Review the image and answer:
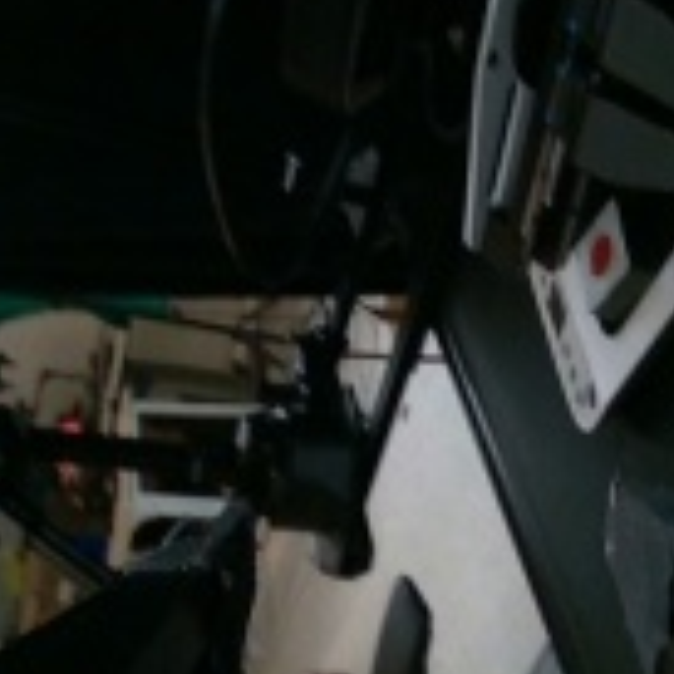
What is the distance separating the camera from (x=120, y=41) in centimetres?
77.9

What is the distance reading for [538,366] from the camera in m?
0.589

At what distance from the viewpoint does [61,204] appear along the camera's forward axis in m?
0.789

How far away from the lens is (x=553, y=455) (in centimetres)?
55.7

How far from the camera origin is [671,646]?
11.7cm

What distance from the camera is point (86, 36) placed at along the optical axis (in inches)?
30.01

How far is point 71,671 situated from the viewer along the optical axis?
0.088 m

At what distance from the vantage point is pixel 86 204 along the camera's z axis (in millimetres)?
797

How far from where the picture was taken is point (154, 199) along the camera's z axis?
32.26 inches
